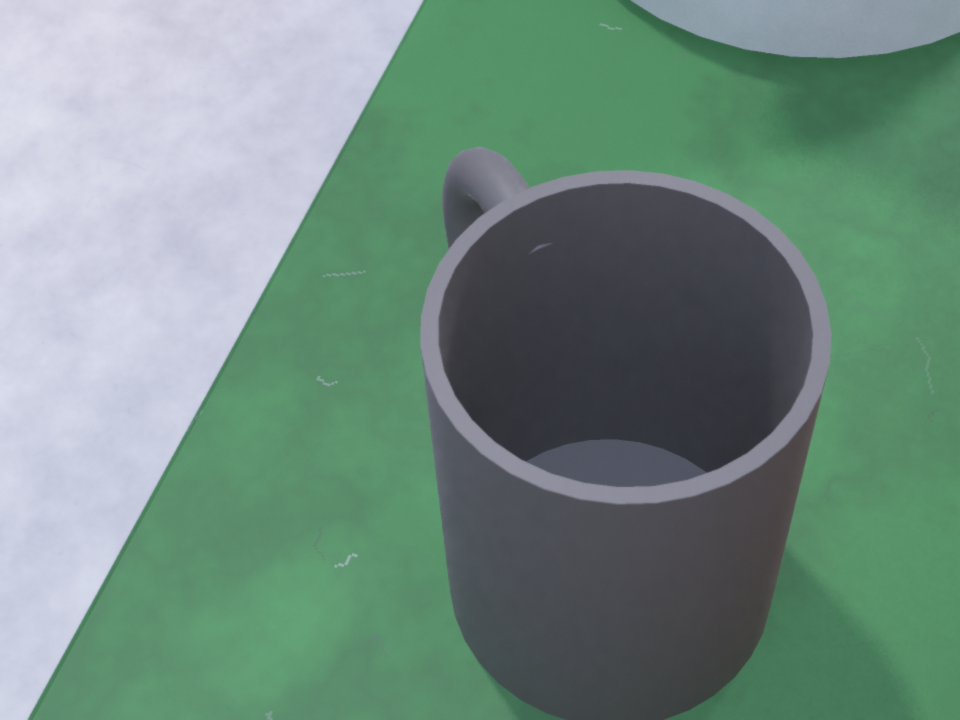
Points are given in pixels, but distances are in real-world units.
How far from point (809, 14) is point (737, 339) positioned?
0.447 ft

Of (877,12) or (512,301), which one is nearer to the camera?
(512,301)

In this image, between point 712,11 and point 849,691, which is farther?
point 712,11

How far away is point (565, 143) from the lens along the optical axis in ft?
1.366

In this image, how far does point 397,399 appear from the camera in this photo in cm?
37.4

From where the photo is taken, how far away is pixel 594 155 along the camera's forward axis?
1.357ft

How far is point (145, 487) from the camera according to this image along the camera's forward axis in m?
1.371

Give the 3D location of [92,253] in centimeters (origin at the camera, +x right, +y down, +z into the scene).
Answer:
(-36.0, -9.9, 151.7)

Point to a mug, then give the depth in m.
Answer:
(616,391), 0.345 m

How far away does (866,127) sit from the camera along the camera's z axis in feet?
1.363

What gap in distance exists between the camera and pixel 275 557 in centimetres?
35.2

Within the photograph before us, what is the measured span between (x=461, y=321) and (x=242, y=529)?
9.0 centimetres

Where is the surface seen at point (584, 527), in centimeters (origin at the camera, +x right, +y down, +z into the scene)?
(1.7, 2.7, 26.1)

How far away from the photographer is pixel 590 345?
331 millimetres

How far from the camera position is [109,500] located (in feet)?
4.480

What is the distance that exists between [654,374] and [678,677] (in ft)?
0.206

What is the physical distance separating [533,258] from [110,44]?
1.456 meters

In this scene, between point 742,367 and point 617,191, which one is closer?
point 617,191
